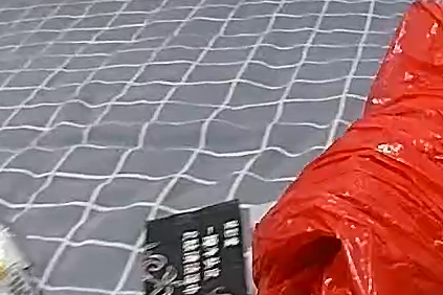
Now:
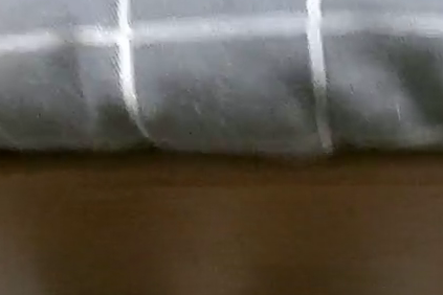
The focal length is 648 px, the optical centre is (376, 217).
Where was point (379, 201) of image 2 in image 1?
out of view
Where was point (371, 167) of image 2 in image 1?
out of view
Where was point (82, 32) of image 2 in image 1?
out of view
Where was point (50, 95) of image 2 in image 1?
out of view
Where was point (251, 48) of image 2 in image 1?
out of view
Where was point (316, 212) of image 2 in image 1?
out of view
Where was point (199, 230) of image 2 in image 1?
out of view
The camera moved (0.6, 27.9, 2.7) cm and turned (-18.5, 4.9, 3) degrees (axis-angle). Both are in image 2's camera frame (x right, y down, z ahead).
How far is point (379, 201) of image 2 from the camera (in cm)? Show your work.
In image 1: out of view, so can't triangulate
Depth ≈ 23.1 cm
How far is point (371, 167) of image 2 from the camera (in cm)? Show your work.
In image 1: out of view, so can't triangulate
Depth ≈ 21.4 cm
